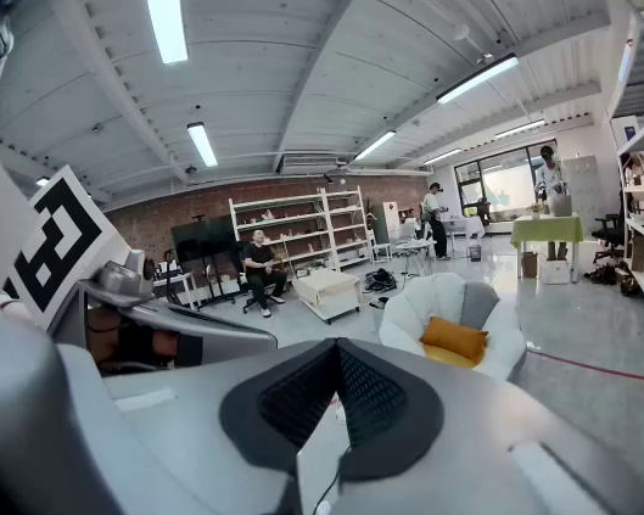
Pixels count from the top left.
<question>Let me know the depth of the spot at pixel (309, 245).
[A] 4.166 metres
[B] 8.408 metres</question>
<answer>A</answer>
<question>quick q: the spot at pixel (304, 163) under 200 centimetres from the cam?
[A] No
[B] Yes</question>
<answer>A</answer>
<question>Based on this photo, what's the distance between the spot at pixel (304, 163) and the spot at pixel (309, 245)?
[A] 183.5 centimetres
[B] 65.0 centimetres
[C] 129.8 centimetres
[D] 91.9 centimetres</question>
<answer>A</answer>
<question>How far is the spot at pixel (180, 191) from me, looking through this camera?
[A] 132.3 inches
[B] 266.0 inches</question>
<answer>A</answer>
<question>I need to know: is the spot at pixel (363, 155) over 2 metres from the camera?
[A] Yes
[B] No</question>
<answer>A</answer>
